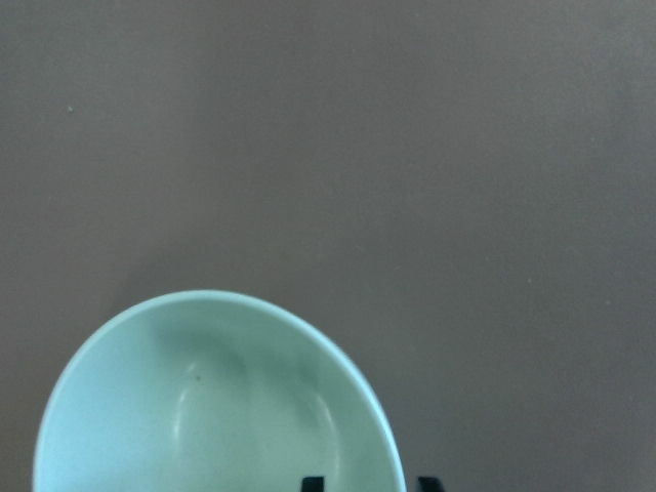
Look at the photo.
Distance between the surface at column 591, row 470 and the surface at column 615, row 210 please 9.7 centimeters
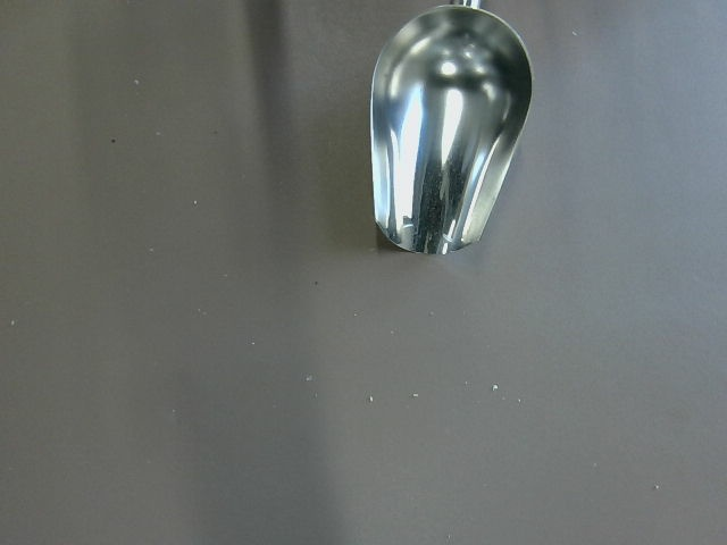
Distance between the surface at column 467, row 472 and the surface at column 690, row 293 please 18.6 centimeters
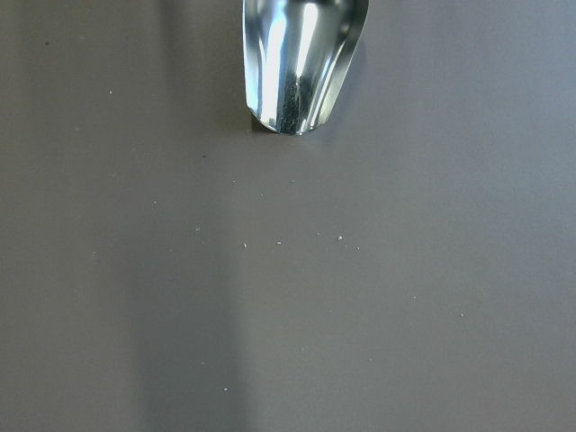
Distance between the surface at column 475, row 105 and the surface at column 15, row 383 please 45.6 centimeters
